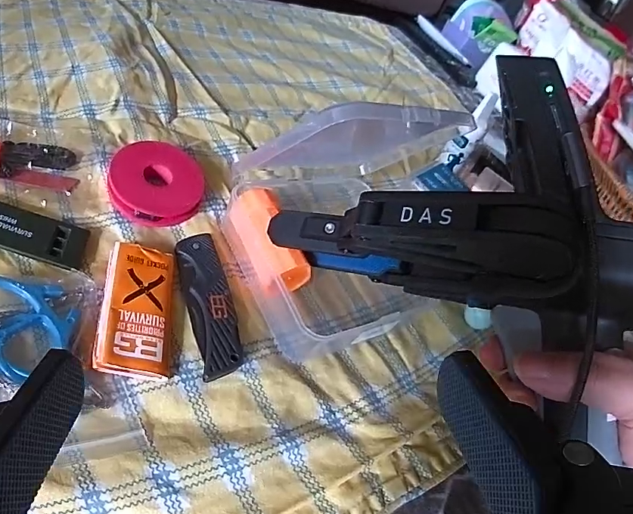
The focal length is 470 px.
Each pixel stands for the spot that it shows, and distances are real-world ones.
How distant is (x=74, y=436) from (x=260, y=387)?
88 millimetres

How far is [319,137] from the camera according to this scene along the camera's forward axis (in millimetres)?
198

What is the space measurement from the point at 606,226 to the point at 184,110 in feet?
0.93

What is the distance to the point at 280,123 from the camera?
36.4 centimetres

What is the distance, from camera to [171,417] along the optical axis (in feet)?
0.61

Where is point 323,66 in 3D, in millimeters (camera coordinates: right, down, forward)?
(11, -205, 476)

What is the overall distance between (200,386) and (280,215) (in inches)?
3.67

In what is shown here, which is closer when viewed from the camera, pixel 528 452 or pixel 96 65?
pixel 528 452

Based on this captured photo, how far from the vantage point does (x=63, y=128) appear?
25.0 cm

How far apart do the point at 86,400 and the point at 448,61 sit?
70.1 cm

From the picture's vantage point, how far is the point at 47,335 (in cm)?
17.6

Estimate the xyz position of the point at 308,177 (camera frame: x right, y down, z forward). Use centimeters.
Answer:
(-0.5, -5.3, 30.9)

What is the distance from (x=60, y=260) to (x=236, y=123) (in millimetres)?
183

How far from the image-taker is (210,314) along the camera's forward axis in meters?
0.22

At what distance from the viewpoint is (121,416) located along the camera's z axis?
0.17 m

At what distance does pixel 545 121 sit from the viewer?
170 mm

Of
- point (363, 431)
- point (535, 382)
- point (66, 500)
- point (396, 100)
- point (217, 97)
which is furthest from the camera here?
point (396, 100)

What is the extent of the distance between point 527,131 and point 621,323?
0.09 metres

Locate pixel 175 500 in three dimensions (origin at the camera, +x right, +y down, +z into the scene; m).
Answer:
(-0.053, 0.098, 0.162)

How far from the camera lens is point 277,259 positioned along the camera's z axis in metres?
0.24

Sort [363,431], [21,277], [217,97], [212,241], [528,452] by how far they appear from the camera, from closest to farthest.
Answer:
1. [528,452]
2. [21,277]
3. [363,431]
4. [212,241]
5. [217,97]

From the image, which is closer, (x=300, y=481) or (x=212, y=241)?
(x=300, y=481)
